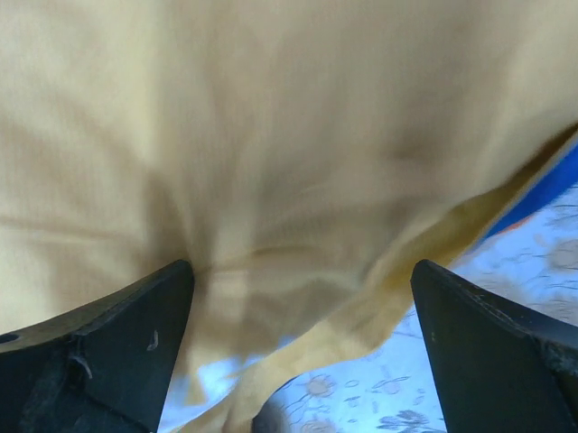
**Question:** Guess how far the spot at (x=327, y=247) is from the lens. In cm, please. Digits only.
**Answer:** 18.9

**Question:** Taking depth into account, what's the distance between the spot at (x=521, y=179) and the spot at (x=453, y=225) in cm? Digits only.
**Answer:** 4.3

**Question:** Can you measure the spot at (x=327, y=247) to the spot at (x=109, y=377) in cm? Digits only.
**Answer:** 11.9

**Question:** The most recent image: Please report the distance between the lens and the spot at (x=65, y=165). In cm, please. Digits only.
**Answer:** 17.3

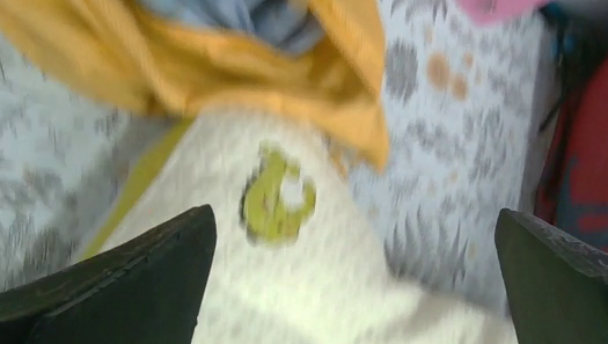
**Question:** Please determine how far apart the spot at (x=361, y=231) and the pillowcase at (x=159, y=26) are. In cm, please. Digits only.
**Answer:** 19.1

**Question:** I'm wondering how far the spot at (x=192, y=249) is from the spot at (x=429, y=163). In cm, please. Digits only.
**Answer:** 42.1

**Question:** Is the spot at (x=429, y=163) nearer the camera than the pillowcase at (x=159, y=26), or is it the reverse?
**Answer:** pillowcase at (x=159, y=26)

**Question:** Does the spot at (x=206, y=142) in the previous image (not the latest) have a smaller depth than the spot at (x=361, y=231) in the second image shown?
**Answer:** yes

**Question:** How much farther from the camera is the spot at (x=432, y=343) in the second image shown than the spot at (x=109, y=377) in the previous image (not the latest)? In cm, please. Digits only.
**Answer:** 29.9

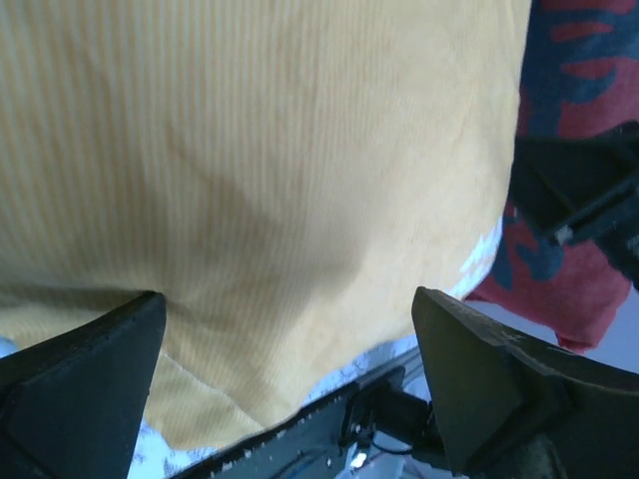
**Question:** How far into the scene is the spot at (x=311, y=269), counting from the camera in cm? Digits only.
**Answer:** 15.4

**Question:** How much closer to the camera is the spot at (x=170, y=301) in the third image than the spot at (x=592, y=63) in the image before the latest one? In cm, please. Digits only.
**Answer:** 49.2

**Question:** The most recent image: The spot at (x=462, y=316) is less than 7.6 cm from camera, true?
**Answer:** no

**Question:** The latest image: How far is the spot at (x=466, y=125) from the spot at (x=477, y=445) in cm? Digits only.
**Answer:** 13.6

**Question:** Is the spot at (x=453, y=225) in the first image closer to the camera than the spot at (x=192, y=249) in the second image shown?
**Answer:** no

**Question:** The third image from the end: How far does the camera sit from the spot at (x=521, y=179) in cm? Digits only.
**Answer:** 19.9

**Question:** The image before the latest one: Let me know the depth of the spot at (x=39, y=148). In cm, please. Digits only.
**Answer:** 31.7

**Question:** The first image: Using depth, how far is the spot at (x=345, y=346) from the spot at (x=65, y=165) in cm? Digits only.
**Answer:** 17.7

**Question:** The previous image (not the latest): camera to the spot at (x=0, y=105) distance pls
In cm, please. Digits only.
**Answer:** 30.5

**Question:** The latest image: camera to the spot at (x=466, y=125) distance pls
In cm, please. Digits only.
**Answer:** 19.0

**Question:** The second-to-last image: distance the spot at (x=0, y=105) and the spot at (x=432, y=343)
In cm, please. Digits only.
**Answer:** 33.5

